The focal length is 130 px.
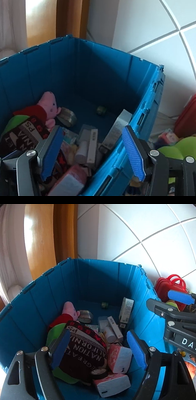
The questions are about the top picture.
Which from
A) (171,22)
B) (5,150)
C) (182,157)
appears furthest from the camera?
(171,22)

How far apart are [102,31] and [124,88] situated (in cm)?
32.3

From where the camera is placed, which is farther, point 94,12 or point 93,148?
point 94,12

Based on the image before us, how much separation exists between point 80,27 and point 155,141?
602 millimetres

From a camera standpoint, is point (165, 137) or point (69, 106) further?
point (69, 106)

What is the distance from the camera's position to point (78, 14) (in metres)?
0.483

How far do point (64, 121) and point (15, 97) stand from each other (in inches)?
8.24

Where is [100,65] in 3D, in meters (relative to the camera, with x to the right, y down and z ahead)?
(0.010, -0.130, 0.495)

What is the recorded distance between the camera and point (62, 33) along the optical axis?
0.581m

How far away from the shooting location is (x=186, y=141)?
1.069 feet

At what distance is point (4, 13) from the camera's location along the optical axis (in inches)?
30.53

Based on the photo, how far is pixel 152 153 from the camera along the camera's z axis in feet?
0.249

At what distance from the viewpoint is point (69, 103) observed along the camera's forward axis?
0.595 metres

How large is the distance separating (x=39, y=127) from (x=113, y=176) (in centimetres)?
25.4

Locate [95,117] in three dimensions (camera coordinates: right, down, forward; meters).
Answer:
(-0.012, 0.084, 0.553)

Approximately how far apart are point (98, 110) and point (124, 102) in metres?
0.119

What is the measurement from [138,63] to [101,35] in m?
0.298

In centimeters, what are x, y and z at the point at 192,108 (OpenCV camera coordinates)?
(38.4, 4.5, 41.1)

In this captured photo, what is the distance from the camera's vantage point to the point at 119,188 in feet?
0.405

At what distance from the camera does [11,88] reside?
334 mm

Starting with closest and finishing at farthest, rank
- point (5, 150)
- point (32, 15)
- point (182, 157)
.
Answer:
1. point (5, 150)
2. point (182, 157)
3. point (32, 15)

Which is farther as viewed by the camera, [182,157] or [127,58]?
[127,58]

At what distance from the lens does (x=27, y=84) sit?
1.258 feet
